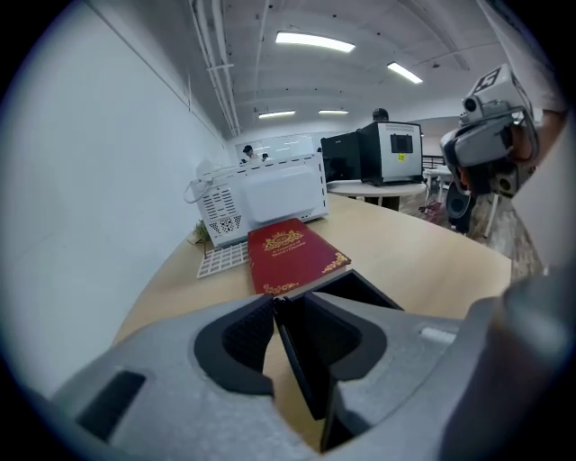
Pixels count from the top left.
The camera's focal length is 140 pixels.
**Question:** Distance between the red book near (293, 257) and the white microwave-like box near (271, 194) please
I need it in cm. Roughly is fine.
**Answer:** 23cm

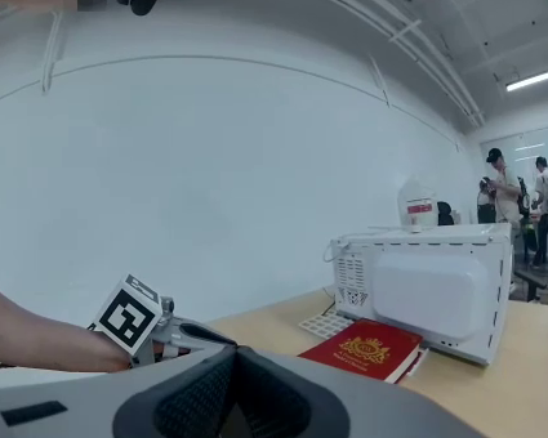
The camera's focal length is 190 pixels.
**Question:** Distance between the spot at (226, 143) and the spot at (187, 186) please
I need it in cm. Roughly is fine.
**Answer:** 30cm

